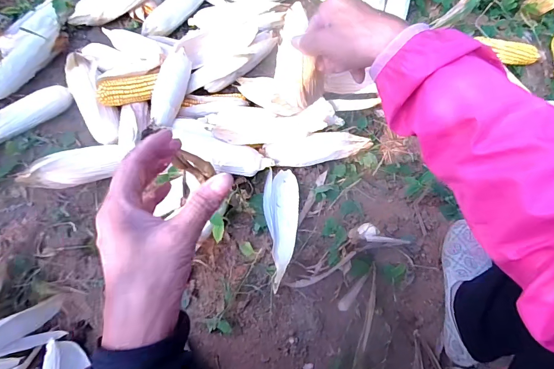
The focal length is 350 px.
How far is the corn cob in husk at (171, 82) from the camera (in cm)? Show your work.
Opposite edges: (182, 47), (161, 128)
Physical span ≈ 17.2 cm
Apparent span = √((182 - 161)² + (128 - 47)²) = 84 px
Depth = focal length × physical span / apparent span = 350 × 17.2 / 84 = 71.7 cm
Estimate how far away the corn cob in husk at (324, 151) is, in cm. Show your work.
Opposite edges: (271, 159), (369, 138)
Physical span ≈ 20.7 cm
Apparent span = √((369 - 271)² + (159 - 138)²) = 100 px
Depth = focal length × physical span / apparent span = 350 × 20.7 / 100 = 72.5 cm
